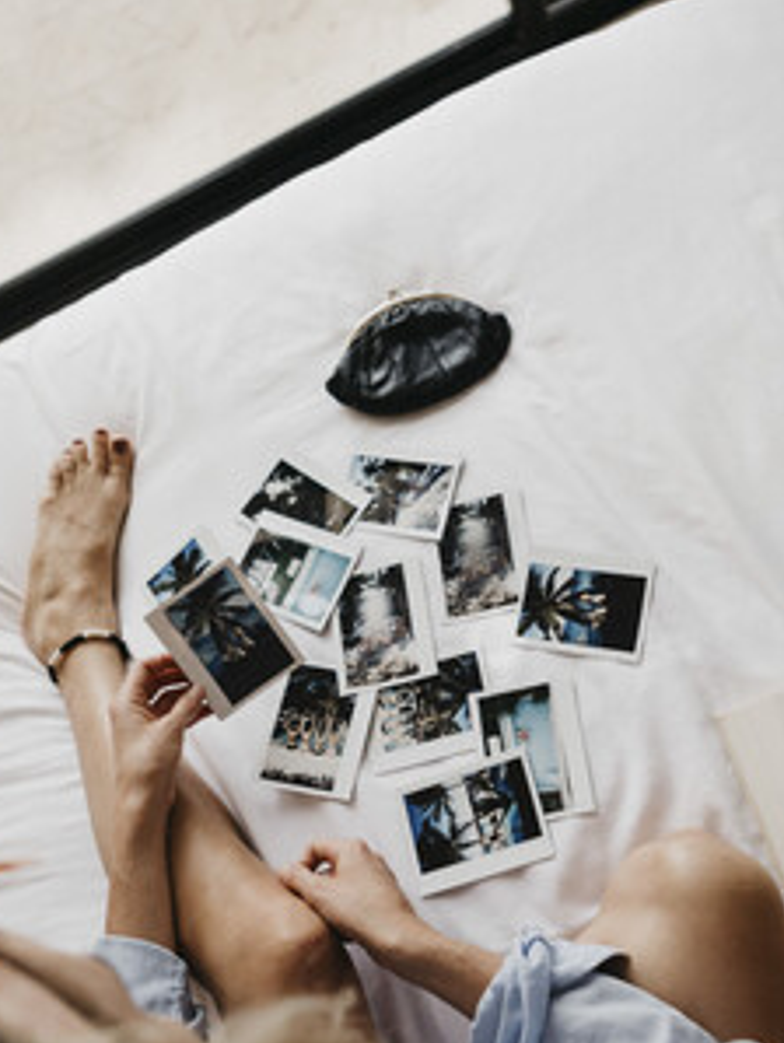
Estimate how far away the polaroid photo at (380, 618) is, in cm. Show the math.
Endpoints: (386, 563), (385, 685)
Physical size: about 13.0 cm
Size in the image = sqrt((386 - 385)^2 + (685 - 563)^2) = 122 px
Focal length: about 1270 px
Distance = focal length * physical size / size in the image = 1270 * 13.0 / 122 = 135.3 cm
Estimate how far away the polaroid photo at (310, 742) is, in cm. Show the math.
Endpoints: (333, 669), (298, 794)
Physical size: about 13.3 cm
Size in the image = sqrt((333 - 298)^2 + (794 - 669)^2) = 130 px
Distance = focal length * physical size / size in the image = 1270 * 13.3 / 130 = 129.9 cm
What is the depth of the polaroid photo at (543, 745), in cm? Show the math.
Endpoints: (523, 686), (549, 819)
Physical size: about 13.2 cm
Size in the image = sqrt((549 - 523)^2 + (819 - 686)^2) = 136 px
Distance = focal length * physical size / size in the image = 1270 * 13.2 / 136 = 123.3 cm
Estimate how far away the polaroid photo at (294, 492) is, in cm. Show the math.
Endpoints: (260, 482), (346, 532)
Physical size: about 11.3 cm
Size in the image = sqrt((346 - 260)^2 + (532 - 482)^2) = 99 px
Distance = focal length * physical size / size in the image = 1270 * 11.3 / 99 = 145.0 cm
